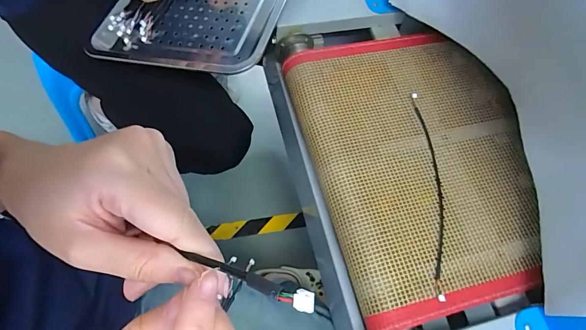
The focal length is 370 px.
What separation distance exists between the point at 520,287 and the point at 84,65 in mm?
729

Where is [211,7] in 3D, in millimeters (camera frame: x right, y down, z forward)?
(-132, -254, 598)

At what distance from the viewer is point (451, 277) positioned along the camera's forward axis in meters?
0.43

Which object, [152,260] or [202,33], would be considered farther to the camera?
[202,33]

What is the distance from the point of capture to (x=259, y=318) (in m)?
0.51

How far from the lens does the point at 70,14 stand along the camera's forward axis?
54.6 centimetres

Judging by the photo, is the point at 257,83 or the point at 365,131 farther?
the point at 257,83

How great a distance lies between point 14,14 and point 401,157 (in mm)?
638

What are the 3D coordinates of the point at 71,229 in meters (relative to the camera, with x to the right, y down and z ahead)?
(-0.093, 0.027, 0.156)

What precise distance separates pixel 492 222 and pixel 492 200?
33 mm

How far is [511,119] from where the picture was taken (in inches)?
21.05

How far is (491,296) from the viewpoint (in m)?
0.43

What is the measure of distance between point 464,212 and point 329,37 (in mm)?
343

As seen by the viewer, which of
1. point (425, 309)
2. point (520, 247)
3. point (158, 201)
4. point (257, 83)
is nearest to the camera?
point (158, 201)

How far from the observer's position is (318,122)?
0.52 meters

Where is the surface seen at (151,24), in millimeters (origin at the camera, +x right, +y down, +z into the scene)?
(-225, -223, 589)

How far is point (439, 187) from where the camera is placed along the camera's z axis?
481 mm

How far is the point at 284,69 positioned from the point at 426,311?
1.236 feet

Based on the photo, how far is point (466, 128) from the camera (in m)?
0.53

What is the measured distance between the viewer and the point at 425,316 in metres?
0.41

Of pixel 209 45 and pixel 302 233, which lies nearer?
pixel 209 45

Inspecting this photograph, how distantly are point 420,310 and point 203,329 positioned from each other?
0.33m

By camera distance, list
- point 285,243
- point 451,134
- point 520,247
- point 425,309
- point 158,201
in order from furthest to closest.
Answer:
1. point 285,243
2. point 451,134
3. point 520,247
4. point 425,309
5. point 158,201
